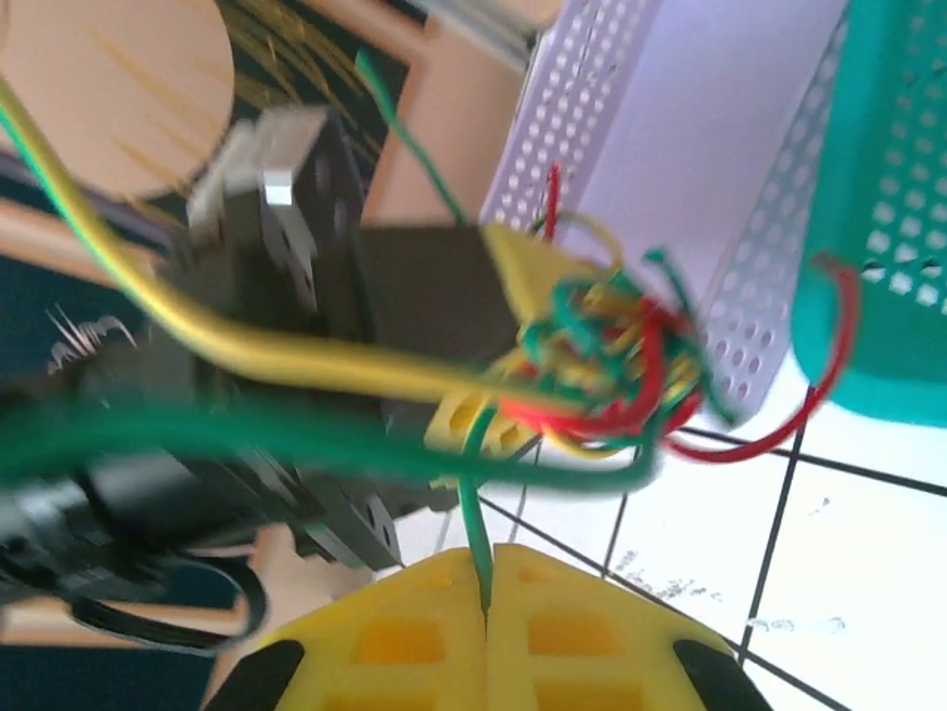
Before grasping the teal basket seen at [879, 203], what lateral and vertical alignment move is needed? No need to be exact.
5 inches right, then 1 inch up
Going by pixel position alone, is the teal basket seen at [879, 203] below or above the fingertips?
above
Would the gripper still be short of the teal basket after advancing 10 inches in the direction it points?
no
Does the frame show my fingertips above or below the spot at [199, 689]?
above
